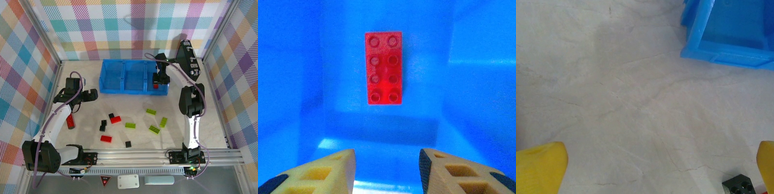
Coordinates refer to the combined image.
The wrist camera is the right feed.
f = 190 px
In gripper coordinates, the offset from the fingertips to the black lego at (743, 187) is 10.3 centimetres to the right, 15.0 centimetres down and 8.4 centimetres forward.
